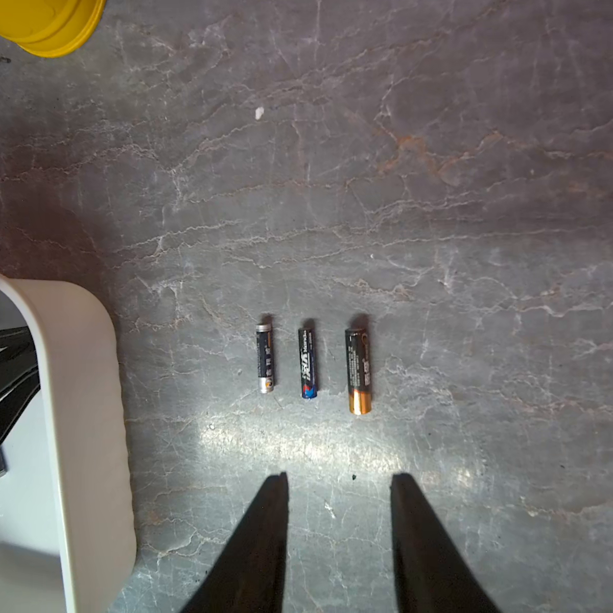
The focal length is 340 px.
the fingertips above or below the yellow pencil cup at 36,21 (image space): below
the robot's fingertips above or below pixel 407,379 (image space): below
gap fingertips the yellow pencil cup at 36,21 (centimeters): 30.6
